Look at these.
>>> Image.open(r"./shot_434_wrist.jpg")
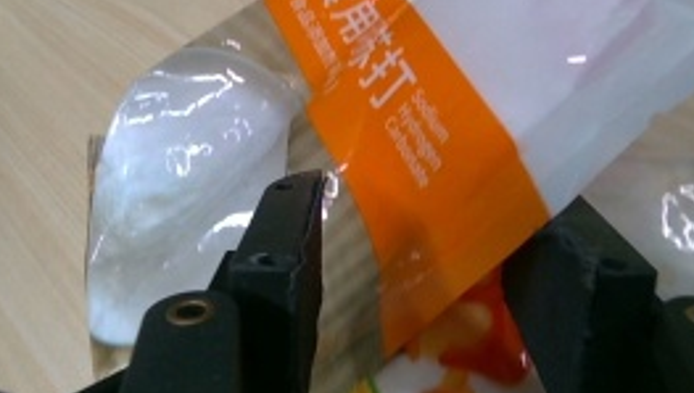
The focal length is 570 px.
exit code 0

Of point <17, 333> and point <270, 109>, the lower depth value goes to point <270, 109>.
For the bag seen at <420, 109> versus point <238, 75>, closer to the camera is the bag seen at <420, 109>.
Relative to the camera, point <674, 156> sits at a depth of 16.0 cm.
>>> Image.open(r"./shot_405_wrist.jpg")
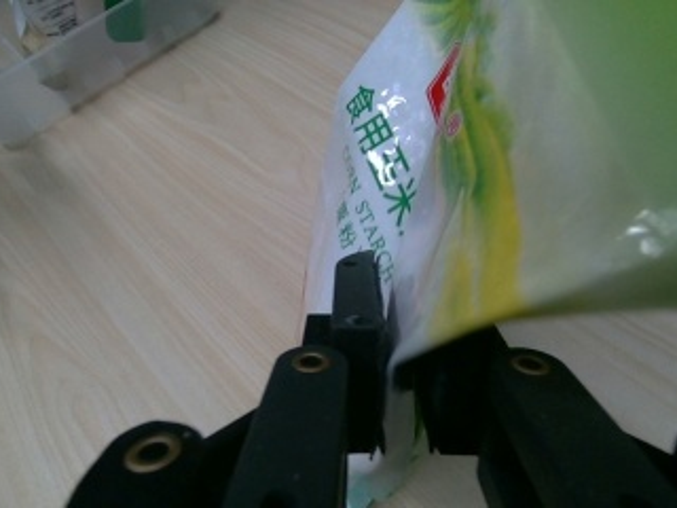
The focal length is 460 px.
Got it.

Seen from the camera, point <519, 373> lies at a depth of 6.9 cm.
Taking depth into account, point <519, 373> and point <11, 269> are 31.3 cm apart.
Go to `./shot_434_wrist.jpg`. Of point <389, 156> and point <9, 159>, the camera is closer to point <389, 156>.
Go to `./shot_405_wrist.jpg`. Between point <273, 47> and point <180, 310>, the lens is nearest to point <180, 310>.
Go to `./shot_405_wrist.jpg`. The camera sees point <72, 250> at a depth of 28.2 cm.
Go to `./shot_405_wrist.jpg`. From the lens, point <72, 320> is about 25.3 cm away.
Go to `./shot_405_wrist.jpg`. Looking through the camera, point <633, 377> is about 18.4 cm away.
